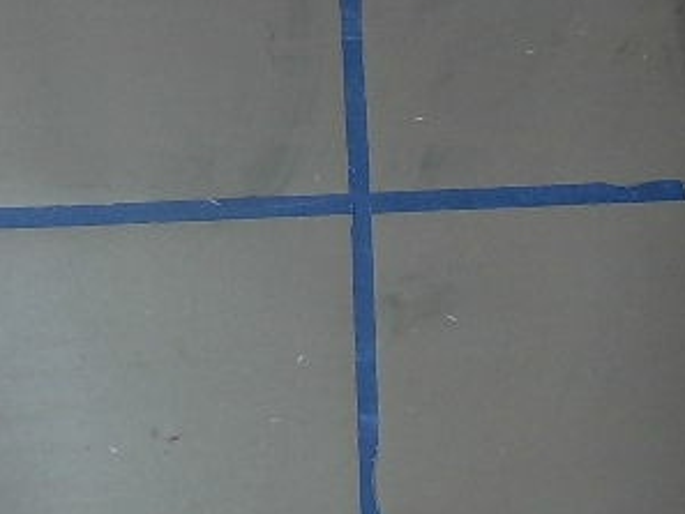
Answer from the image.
- Euclidean the surface at (372, 390)–the surface at (404, 356): 23 mm
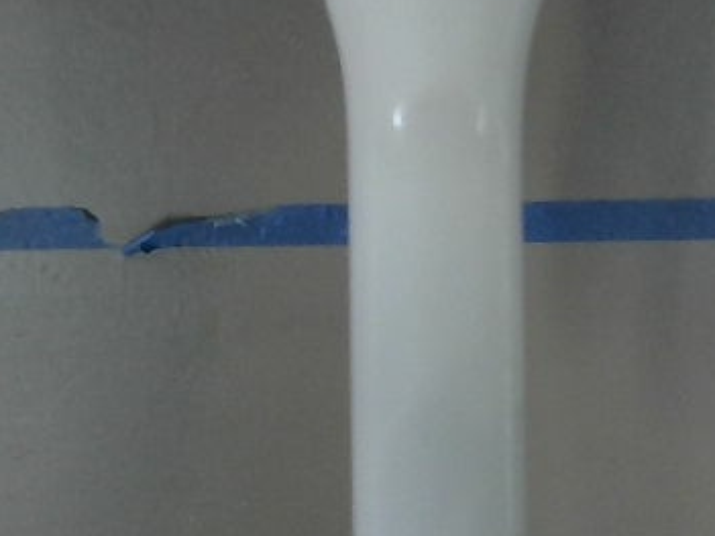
- Euclidean the surface at (208, 84)–the surface at (106, 223): 39 mm
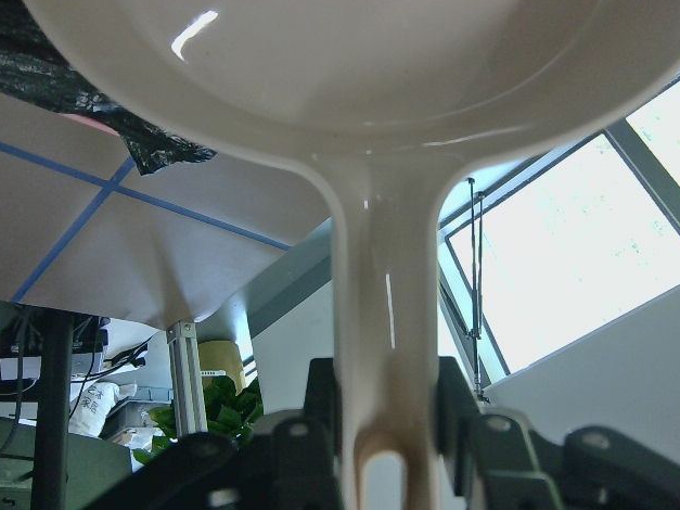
- Euclidean the surface at (507, 390)–the surface at (247, 447): 1695 mm
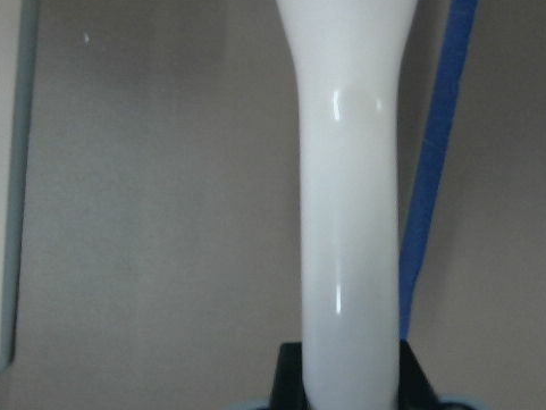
- Euclidean the surface at (112, 150)–the surface at (376, 314): 118 mm
